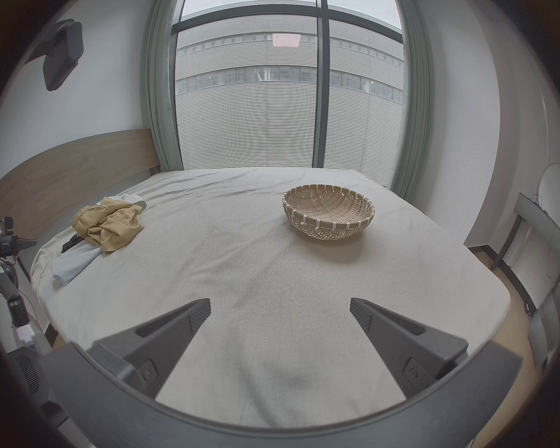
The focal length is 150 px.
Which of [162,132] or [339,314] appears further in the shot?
[162,132]

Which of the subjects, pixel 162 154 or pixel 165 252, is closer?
pixel 165 252

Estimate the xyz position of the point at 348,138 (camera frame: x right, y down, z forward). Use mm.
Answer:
(647, -809, 1236)

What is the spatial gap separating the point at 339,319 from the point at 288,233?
258 mm

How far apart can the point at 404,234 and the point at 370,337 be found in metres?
0.51

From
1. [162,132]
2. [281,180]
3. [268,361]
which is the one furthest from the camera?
[162,132]

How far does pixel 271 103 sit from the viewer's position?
1167mm

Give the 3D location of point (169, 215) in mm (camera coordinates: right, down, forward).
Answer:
(-431, -35, 517)

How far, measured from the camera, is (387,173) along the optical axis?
4.497 ft

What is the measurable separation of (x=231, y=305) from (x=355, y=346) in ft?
0.68

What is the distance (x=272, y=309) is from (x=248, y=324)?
0.152ft

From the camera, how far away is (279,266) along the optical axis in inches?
12.51

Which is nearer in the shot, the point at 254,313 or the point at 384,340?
the point at 384,340

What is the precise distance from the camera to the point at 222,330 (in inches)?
7.72

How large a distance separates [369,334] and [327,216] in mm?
460

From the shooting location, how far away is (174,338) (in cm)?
5.2

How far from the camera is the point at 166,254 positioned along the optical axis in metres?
0.34

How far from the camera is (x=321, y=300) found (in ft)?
0.81

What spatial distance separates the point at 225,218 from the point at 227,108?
1.30 meters

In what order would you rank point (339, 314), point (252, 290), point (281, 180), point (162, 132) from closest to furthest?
point (339, 314)
point (252, 290)
point (281, 180)
point (162, 132)

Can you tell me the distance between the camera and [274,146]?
1371 mm

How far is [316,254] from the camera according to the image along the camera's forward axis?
0.35m

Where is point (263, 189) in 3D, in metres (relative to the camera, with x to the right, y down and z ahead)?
(-0.077, -0.175, 0.739)
